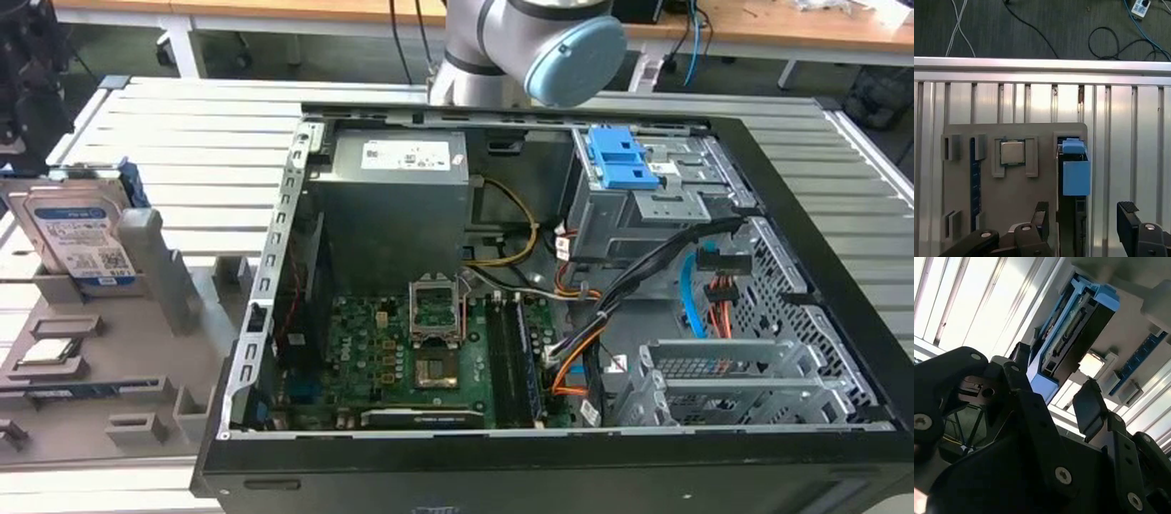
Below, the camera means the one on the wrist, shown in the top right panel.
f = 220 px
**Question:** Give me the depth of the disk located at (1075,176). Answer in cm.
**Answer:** The disk located at (1075,176) sits about 16.9 cm away.

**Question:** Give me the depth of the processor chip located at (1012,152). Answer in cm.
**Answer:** The processor chip located at (1012,152) sits about 31.0 cm away.

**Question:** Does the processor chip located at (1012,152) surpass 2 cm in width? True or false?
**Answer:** true

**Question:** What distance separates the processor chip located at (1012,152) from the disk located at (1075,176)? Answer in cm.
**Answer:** About 16.4 cm, straight-line.

